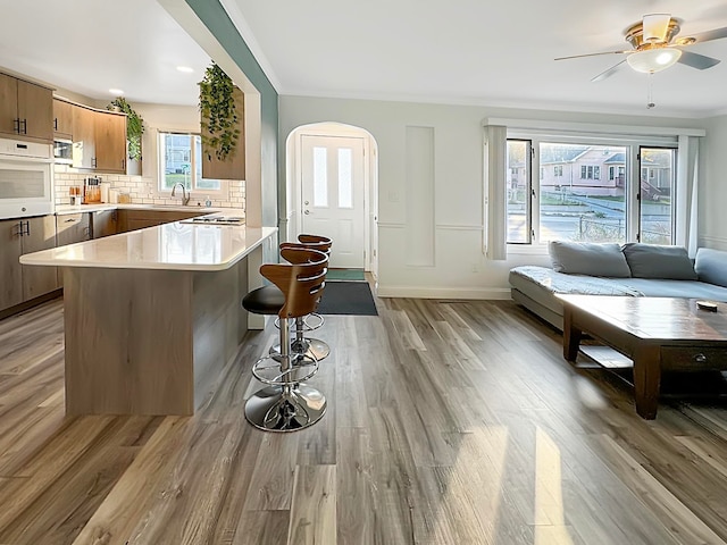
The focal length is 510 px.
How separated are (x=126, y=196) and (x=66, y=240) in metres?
1.70

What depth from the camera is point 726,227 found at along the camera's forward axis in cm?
613

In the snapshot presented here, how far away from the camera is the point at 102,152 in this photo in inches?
254

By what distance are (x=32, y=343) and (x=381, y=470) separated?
3.24 metres

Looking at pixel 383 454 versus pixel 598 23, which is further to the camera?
pixel 598 23

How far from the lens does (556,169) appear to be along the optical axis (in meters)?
6.31

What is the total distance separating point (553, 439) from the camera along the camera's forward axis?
2541 millimetres

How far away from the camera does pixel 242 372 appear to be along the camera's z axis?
3434mm

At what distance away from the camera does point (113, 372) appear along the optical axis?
2727 millimetres

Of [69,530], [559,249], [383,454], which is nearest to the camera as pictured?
[69,530]

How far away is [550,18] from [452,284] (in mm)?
3392

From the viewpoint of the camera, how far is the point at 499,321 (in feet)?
16.6

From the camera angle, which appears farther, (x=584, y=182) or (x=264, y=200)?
(x=584, y=182)

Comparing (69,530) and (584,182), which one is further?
(584,182)

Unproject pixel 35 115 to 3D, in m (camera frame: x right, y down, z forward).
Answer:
(-3.27, -1.57, 5.09)

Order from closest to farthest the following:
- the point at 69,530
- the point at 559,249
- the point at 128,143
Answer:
1. the point at 69,530
2. the point at 559,249
3. the point at 128,143

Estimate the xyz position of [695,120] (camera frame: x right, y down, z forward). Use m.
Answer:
(4.15, -1.89, 6.37)

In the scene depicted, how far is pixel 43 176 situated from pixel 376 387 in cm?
429

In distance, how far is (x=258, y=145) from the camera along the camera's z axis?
4336 mm

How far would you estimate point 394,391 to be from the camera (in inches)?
125

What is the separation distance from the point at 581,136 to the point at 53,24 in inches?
217

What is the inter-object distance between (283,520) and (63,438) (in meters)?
1.30

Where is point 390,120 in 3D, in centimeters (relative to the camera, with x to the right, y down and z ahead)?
(31, -176, 592)
